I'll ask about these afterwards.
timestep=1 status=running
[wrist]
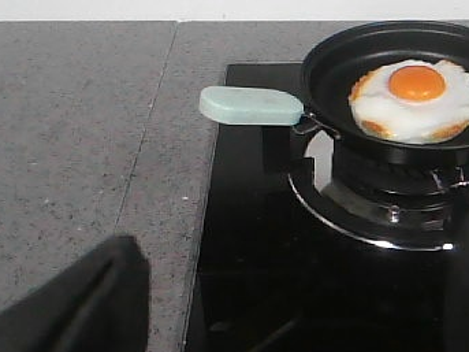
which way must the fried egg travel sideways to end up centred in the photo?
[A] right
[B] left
B
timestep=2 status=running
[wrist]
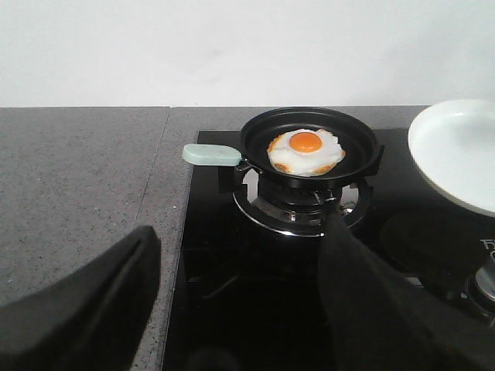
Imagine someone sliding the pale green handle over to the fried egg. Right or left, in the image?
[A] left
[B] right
B
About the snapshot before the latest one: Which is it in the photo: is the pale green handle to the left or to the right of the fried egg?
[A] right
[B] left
B
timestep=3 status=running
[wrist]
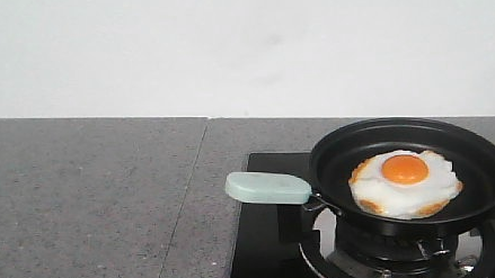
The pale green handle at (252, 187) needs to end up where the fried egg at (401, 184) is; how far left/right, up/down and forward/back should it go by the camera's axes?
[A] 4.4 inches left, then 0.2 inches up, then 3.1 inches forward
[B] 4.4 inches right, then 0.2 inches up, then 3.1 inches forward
B
